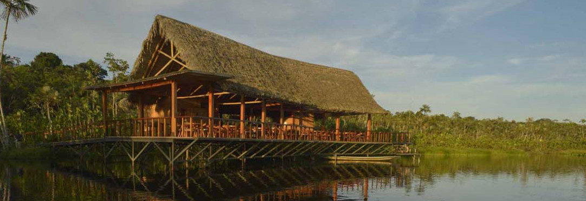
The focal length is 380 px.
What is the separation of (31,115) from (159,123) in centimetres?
2185

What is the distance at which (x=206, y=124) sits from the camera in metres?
14.8

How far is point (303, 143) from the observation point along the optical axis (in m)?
21.8

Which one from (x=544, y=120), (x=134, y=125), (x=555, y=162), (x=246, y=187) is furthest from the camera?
(x=544, y=120)

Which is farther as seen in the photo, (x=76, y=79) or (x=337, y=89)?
(x=76, y=79)

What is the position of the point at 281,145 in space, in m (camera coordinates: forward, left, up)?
(21.13, 0.68, -2.49)

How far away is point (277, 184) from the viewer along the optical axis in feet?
48.0

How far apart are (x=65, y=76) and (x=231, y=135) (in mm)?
26629

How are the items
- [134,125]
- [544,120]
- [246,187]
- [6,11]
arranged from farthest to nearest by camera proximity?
[544,120] > [6,11] > [134,125] > [246,187]

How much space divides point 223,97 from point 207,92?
182cm

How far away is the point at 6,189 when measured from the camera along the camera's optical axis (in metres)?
11.4

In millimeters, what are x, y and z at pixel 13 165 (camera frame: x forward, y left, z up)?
(17690, 13310, -3083)

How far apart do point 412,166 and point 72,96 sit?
26.6m

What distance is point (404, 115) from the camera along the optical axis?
190ft

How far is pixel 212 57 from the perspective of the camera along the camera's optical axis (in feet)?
58.7

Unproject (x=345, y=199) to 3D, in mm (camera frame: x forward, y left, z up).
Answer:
(12043, -1651, -3127)

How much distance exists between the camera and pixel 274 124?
18.7 m

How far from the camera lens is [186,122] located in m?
14.8

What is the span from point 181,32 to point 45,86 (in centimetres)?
1644

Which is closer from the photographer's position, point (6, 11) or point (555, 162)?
point (6, 11)

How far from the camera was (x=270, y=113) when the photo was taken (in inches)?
962

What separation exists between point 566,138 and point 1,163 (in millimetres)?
72168

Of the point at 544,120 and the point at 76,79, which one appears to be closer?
the point at 76,79
